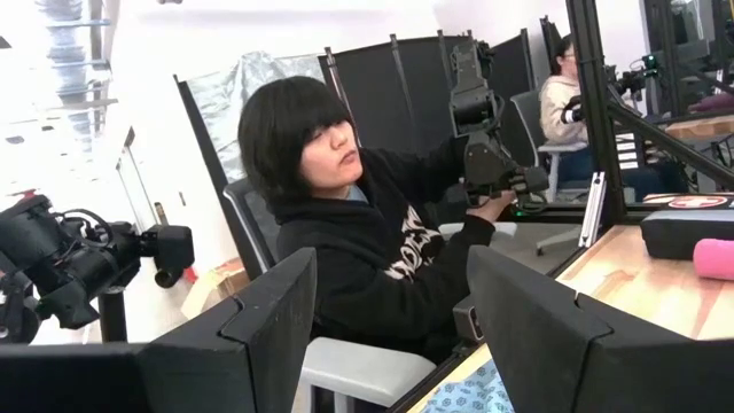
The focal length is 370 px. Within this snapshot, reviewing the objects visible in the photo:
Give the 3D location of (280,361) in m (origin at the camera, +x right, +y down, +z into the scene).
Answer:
(-0.017, 0.032, 0.077)

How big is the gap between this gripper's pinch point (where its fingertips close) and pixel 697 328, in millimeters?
478

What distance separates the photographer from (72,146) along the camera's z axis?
12.937 ft

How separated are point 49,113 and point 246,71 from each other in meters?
2.993

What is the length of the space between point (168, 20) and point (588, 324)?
3409 mm

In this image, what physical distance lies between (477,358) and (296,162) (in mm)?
406

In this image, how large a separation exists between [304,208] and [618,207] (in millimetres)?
604

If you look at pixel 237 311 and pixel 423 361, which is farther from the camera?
pixel 423 361

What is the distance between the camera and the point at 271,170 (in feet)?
2.076

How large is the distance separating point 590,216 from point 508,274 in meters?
0.728

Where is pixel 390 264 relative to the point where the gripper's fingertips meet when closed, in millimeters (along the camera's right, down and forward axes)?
(33, 80, 526)

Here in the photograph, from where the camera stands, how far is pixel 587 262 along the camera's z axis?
0.619 meters

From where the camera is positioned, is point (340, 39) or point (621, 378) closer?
point (621, 378)

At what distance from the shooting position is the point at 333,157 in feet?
2.109

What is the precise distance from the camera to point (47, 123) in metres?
3.835

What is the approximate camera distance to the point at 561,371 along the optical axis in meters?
0.063

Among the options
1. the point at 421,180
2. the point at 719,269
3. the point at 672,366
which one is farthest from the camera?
the point at 421,180

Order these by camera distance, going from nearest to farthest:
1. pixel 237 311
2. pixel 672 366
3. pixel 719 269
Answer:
pixel 672 366, pixel 237 311, pixel 719 269

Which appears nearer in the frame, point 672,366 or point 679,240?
point 672,366

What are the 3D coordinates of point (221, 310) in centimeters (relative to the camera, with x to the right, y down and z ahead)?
(-2.7, 2.0, 7.0)

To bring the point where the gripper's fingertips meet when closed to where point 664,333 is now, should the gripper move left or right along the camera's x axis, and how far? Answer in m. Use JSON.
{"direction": "right", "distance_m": 0.036}

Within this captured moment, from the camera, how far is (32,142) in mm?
3791

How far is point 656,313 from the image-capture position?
0.449 metres

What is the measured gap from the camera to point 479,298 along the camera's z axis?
0.095 m

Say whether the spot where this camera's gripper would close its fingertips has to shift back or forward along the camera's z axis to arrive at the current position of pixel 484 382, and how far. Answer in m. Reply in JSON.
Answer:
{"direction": "forward", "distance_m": 0.286}

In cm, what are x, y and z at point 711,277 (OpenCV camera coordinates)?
(44.4, 9.1, 47.3)

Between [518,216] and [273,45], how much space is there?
2.680m
